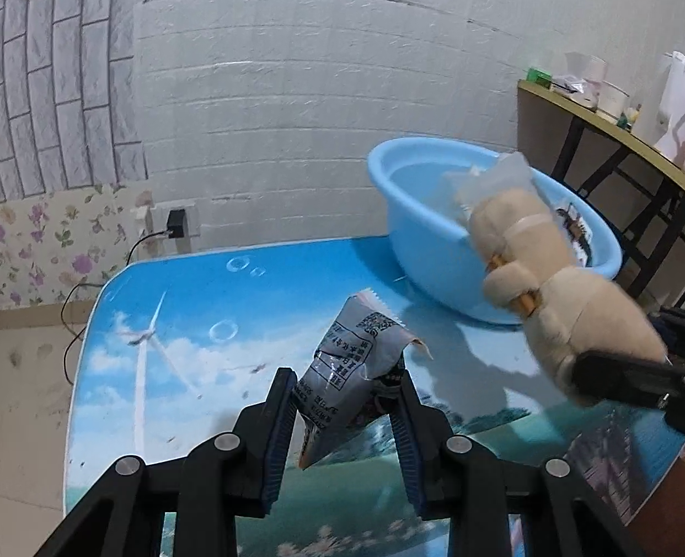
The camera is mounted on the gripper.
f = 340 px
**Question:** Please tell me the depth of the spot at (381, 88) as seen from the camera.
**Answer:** Maybe 65.4 cm.

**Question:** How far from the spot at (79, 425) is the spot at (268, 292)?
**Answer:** It's about 18.8 cm.

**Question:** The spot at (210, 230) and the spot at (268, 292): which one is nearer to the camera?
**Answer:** It's the spot at (268, 292).

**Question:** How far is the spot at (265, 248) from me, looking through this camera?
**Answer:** It's roughly 32.6 cm from the lens.

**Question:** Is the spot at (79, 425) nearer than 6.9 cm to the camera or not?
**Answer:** no

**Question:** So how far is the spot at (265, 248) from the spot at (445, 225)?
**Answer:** About 18.6 cm apart.

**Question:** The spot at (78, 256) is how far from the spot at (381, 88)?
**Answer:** Around 87.8 cm.

